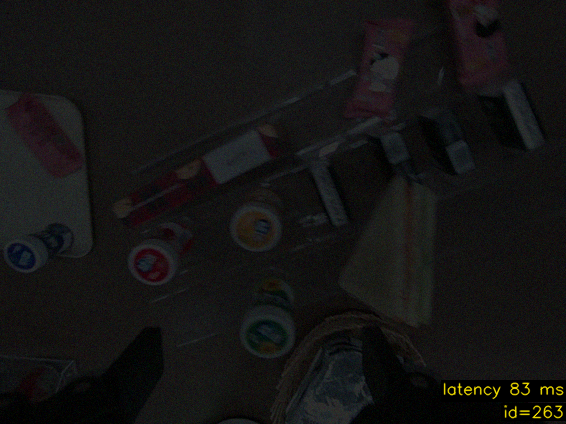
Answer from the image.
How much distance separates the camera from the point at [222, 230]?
I'd say 52.6 centimeters.
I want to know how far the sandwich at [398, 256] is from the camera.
That's 32.3 centimeters.
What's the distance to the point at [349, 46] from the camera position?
Close to 47.0 centimeters.
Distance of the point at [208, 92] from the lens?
50.0 centimeters or so.
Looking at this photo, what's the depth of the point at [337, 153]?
Approximately 51.2 centimeters.
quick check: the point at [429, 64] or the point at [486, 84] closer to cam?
The point at [486, 84] is closest.
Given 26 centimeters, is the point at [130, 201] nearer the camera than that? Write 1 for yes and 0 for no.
0
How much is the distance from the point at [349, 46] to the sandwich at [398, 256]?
approx 31.0 centimeters
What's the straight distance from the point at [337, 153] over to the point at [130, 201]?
I'd say 29.8 centimeters.
